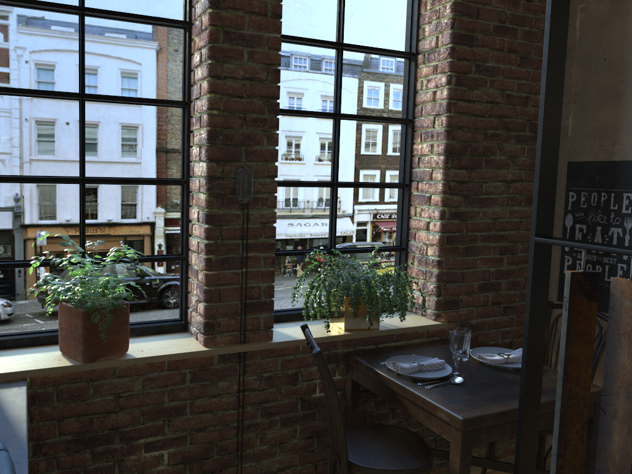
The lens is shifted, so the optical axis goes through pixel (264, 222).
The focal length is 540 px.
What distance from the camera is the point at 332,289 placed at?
268cm

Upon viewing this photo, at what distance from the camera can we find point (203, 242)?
7.38ft

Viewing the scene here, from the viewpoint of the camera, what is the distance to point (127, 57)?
7.53 ft

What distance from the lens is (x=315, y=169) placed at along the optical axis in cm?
271

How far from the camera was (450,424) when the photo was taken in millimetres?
1901

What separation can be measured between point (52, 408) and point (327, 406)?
3.60ft

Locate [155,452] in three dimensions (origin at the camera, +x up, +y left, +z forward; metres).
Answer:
(-0.93, 0.44, 2.21)

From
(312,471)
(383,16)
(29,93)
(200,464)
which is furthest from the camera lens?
(383,16)

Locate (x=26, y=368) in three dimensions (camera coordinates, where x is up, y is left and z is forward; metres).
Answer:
(-0.53, 0.86, 1.96)

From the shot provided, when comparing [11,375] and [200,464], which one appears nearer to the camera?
[11,375]

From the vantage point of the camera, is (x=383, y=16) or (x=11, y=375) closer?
(x=11, y=375)

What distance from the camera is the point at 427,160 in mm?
2776

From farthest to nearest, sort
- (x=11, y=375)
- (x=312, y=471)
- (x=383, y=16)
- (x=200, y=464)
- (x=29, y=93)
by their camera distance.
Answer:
(x=383, y=16) > (x=312, y=471) > (x=200, y=464) > (x=29, y=93) > (x=11, y=375)

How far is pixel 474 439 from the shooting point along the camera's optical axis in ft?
6.19

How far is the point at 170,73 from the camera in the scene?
2374 millimetres

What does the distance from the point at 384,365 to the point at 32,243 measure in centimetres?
157

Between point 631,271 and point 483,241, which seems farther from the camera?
point 483,241

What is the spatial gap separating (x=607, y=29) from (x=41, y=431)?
3.16 m

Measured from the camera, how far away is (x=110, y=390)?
6.89 ft

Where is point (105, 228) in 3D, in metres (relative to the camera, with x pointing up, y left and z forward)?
(-0.02, 0.68, 2.32)

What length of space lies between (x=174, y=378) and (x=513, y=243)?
6.27ft

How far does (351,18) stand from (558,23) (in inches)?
70.6

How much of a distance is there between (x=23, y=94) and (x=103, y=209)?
548 millimetres
